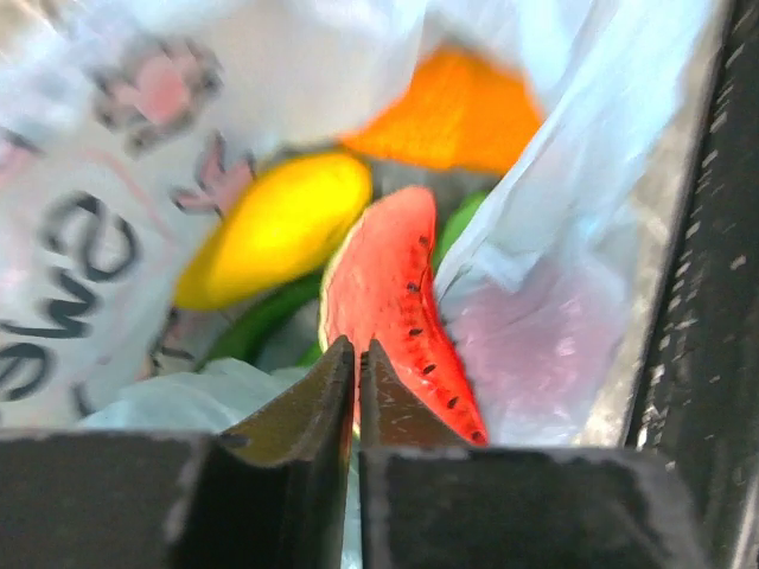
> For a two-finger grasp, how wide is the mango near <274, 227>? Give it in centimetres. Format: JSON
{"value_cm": 5.2}
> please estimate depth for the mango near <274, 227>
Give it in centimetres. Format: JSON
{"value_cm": 24.7}
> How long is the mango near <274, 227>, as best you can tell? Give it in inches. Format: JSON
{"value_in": 4.1}
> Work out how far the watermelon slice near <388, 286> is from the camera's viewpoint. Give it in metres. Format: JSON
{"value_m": 0.220}
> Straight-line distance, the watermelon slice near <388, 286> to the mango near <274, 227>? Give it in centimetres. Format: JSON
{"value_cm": 6.7}
